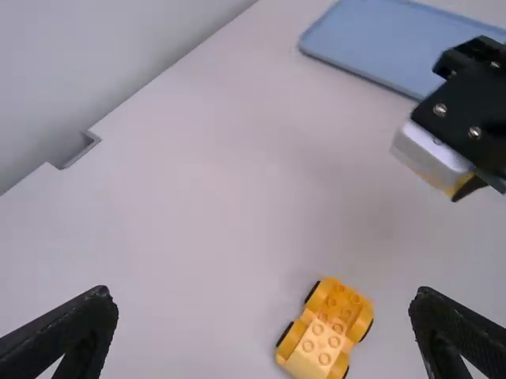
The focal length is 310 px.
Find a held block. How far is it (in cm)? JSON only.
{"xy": [435, 161], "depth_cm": 15.8}
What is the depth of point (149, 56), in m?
0.48
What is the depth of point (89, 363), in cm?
8.2
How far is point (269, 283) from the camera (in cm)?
32.0
